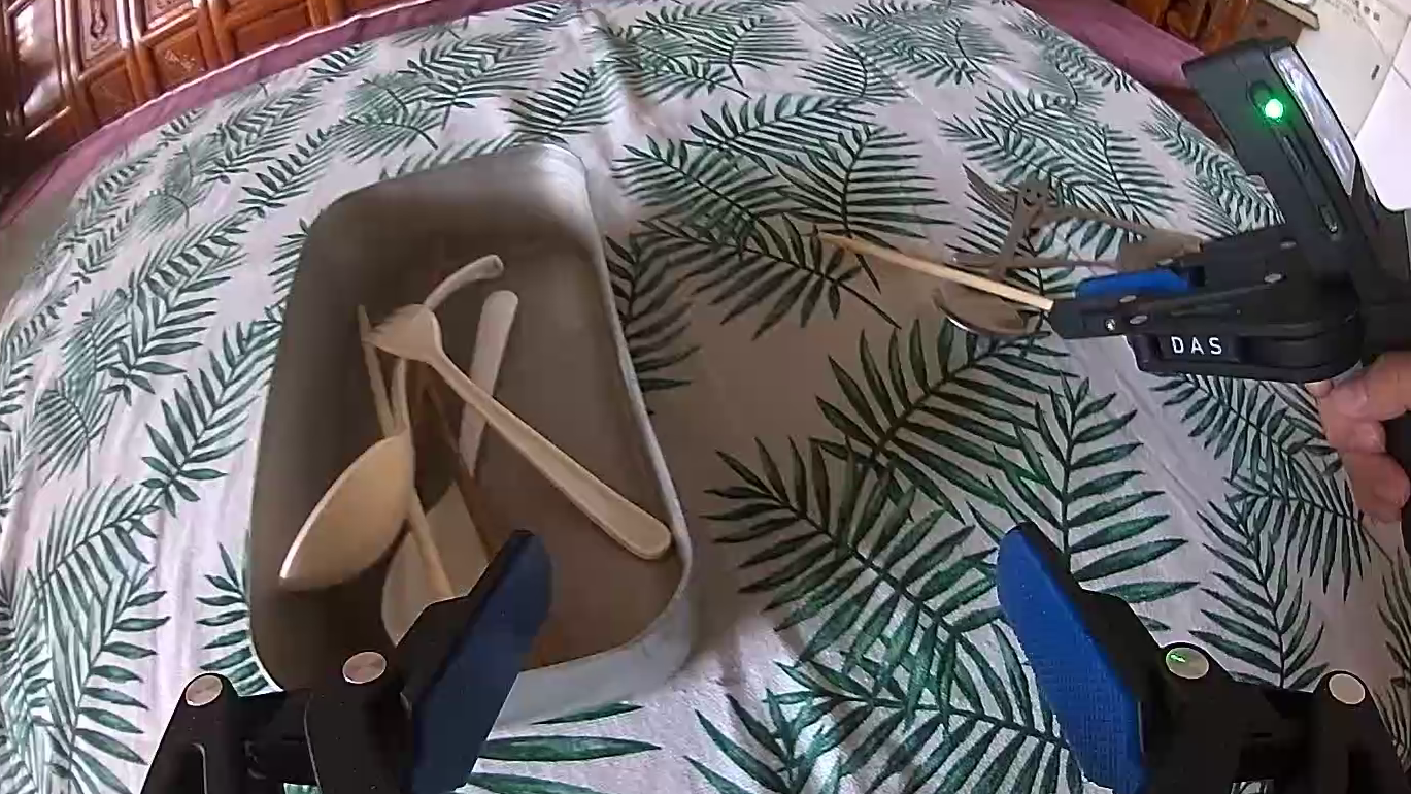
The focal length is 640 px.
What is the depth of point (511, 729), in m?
0.15
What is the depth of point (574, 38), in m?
0.45
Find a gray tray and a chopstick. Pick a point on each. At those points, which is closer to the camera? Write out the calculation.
Gray tray: pixel (299, 633), depth: about 12.2 cm
Chopstick: pixel (842, 241), depth: about 29.6 cm
Compare the depths: 12.2 < 29.6
Closer to the camera: gray tray
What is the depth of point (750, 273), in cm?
27.8
